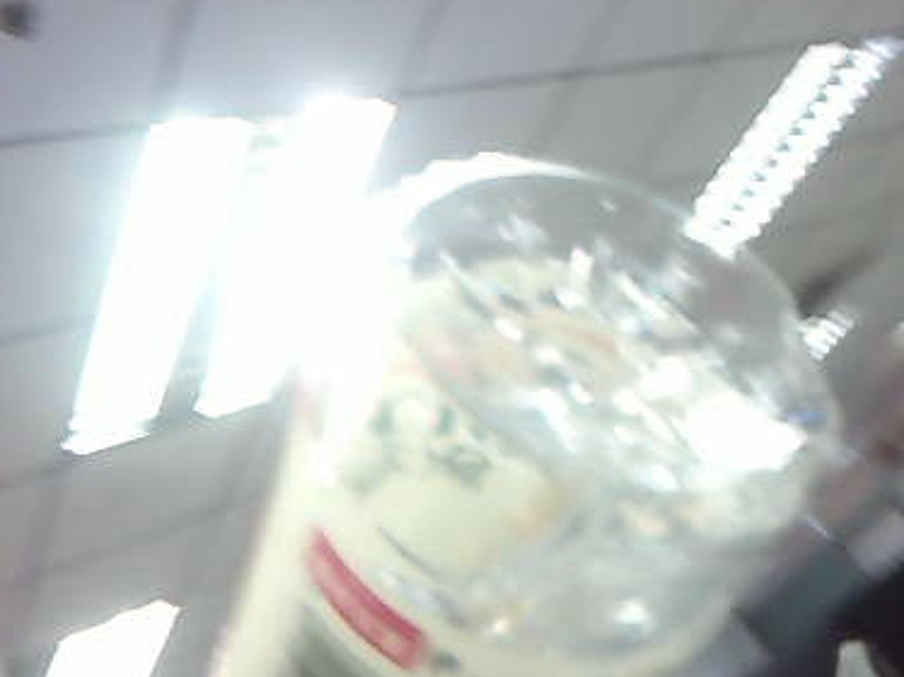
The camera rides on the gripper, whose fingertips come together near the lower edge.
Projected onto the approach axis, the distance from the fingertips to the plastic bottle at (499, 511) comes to 3.1 centimetres.
